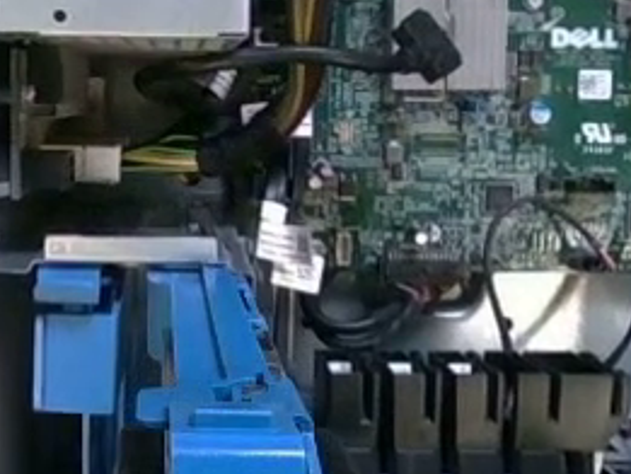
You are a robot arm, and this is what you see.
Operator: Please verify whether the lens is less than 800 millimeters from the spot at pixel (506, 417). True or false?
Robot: true
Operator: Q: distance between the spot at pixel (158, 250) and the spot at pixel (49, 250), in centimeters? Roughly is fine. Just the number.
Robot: 3
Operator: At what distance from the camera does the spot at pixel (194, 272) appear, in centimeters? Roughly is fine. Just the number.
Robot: 23
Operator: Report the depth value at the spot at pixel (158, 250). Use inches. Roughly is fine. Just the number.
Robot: 10
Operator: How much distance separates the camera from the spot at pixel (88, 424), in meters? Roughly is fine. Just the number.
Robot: 0.27
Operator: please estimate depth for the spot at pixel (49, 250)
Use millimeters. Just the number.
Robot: 240
